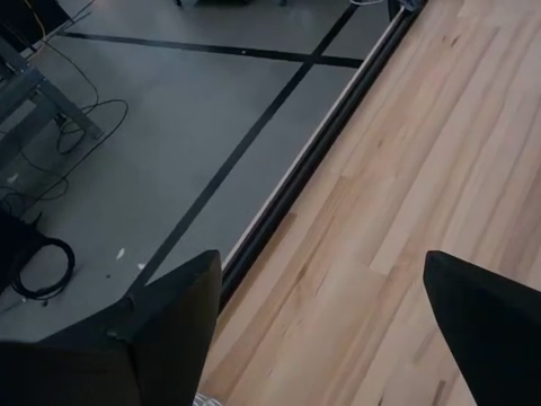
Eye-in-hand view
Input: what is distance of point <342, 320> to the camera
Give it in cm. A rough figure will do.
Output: ~38 centimetres
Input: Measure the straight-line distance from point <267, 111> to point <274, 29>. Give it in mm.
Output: ~840 millimetres
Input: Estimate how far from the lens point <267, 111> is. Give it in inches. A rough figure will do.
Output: ~80 inches
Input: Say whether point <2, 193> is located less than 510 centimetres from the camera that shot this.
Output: yes
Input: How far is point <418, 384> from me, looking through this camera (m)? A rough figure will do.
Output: ~0.32 metres
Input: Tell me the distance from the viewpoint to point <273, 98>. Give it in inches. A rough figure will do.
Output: ~82 inches
